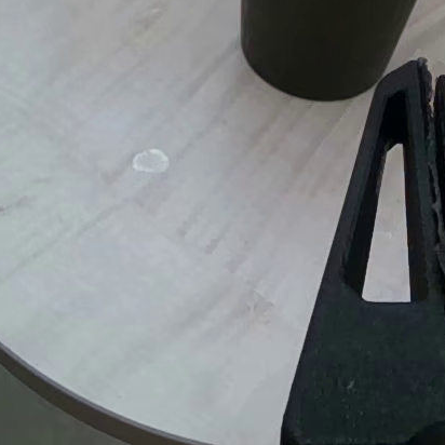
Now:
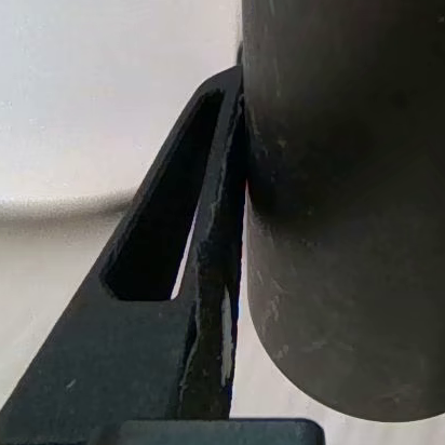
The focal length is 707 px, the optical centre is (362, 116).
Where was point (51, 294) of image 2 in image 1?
out of view
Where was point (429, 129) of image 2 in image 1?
on the gripper
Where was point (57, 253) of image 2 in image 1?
out of view
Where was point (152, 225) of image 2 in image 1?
on the gripper
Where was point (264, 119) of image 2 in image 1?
on the gripper
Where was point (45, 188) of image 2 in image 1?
out of view
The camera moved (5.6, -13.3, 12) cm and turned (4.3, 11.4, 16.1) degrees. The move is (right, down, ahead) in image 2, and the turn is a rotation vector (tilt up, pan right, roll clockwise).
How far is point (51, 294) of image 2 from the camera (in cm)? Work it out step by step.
In image 1: out of view, so can't triangulate
Depth ≈ 26.4 cm
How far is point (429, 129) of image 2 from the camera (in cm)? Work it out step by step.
In image 1: it moves with the camera, so can't triangulate
Depth ≈ 7.8 cm
